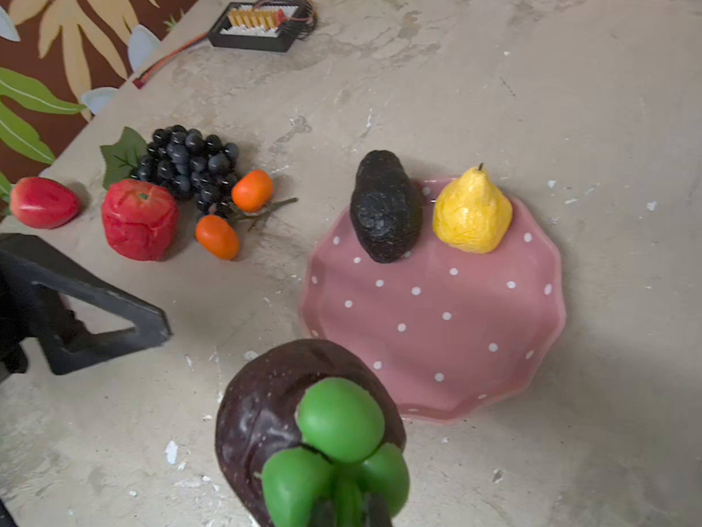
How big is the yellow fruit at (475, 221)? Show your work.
Physical size ≈ 5.5 cm
Edges: (447, 186), (496, 247)
Apparent size = √((496 - 447)² + (247 - 186)²) = 78 px
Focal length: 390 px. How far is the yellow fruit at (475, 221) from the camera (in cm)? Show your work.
Distance from the camera = focal length × physical size / apparent size = 390 × 5.5 / 78 = 27.5 cm
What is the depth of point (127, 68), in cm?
64.1
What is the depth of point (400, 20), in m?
0.470
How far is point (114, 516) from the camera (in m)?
0.316
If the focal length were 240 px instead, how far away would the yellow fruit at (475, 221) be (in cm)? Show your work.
Distance from the camera = focal length × physical size / apparent size = 240 × 5.5 / 78 = 16.9 cm
